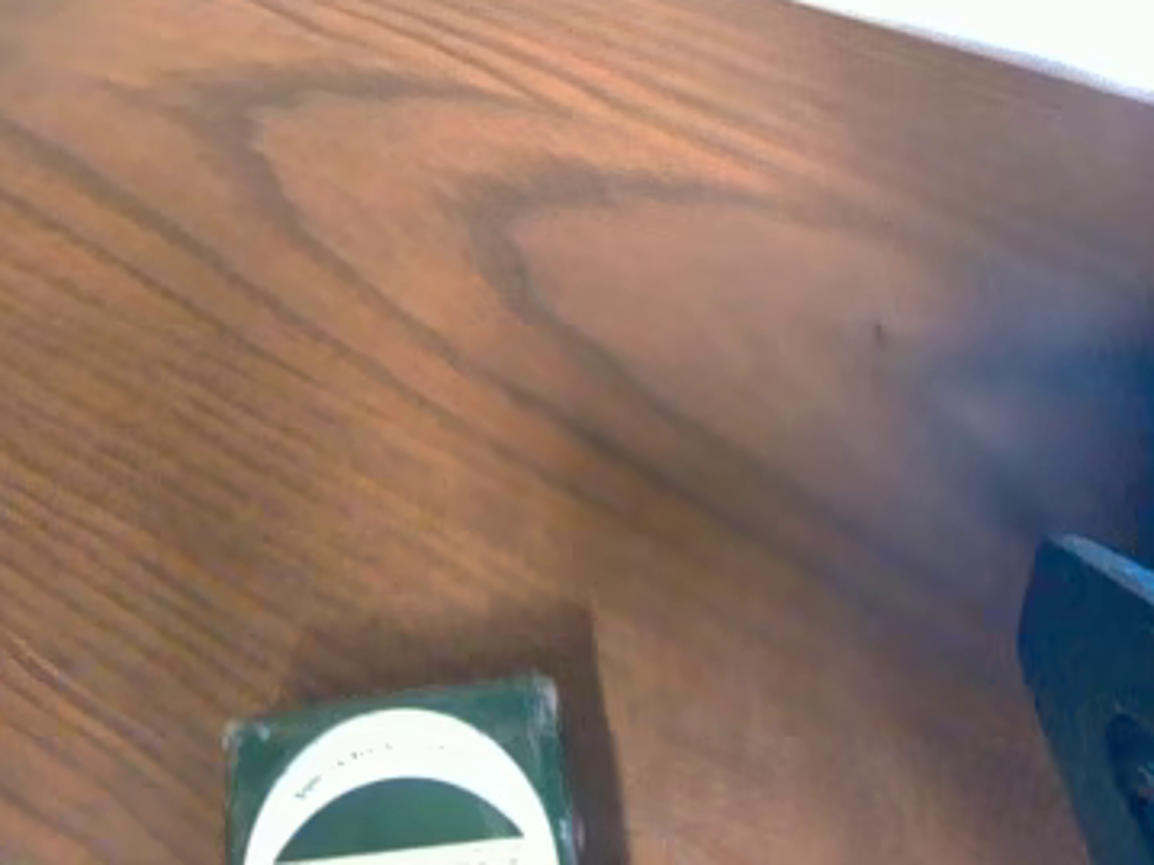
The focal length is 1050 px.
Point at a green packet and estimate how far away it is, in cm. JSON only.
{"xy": [409, 779], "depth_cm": 18.6}
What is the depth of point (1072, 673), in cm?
8.2
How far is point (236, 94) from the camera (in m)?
0.307
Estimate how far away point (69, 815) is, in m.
0.215
